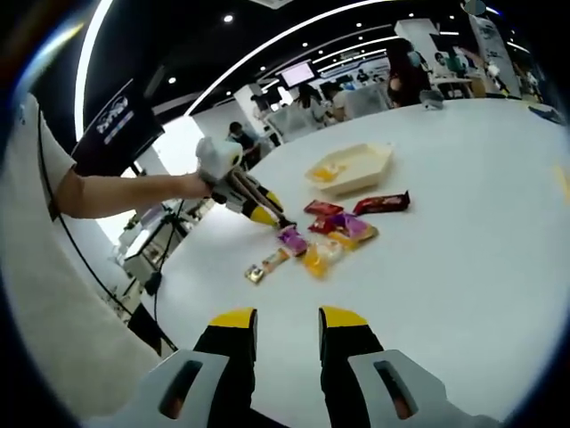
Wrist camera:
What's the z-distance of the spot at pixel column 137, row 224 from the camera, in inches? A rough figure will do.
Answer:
79
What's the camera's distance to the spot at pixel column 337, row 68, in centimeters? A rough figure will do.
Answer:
407
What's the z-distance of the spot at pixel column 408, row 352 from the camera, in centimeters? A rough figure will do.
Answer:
11
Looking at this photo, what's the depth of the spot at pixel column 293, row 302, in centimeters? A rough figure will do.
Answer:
22
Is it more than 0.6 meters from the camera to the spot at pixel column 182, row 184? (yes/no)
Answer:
no
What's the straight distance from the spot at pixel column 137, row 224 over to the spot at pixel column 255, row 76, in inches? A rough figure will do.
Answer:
194
